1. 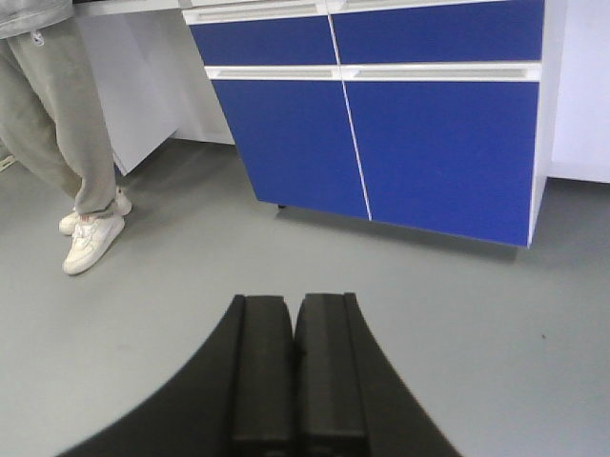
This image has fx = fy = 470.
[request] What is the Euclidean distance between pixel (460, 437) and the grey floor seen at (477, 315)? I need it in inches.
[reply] 10 inches
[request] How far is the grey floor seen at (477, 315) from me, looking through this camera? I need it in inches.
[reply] 40 inches
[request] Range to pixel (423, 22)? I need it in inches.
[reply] 33 inches
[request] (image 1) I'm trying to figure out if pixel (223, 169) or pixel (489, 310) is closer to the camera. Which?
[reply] pixel (489, 310)
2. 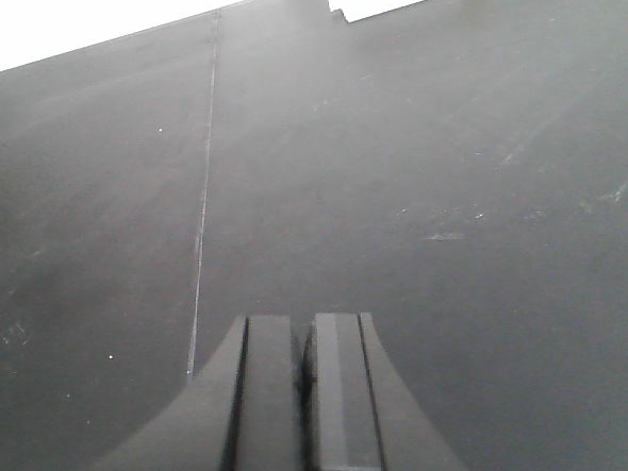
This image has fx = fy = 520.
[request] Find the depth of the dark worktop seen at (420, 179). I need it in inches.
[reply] 13 inches
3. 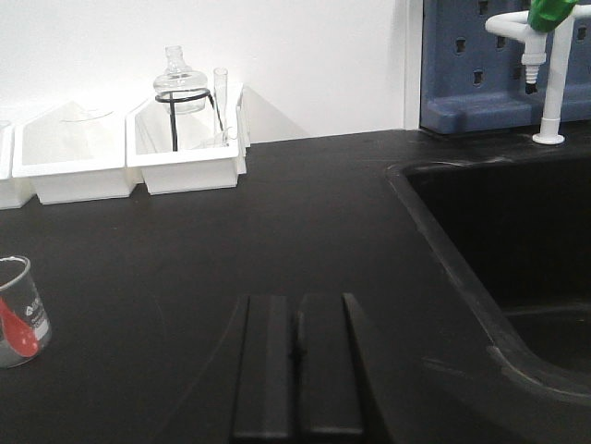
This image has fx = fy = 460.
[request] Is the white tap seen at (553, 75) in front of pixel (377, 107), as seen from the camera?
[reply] yes
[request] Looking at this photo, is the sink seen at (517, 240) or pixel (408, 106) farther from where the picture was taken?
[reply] pixel (408, 106)
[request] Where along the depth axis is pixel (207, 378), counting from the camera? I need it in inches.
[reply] 3 inches
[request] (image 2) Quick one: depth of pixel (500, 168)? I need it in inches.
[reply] 13 inches
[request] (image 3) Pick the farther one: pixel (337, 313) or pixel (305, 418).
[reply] pixel (337, 313)
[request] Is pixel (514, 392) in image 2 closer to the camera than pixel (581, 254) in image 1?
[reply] yes
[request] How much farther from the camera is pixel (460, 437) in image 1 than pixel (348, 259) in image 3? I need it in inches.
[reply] 16 inches
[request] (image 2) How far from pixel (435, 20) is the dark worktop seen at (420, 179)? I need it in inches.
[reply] 10 inches
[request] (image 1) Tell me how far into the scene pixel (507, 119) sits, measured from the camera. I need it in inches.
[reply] 35 inches
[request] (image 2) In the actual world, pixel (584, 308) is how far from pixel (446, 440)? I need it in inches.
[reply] 3 inches
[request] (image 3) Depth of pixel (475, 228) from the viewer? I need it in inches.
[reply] 27 inches
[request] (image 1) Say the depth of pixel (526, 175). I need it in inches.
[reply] 38 inches
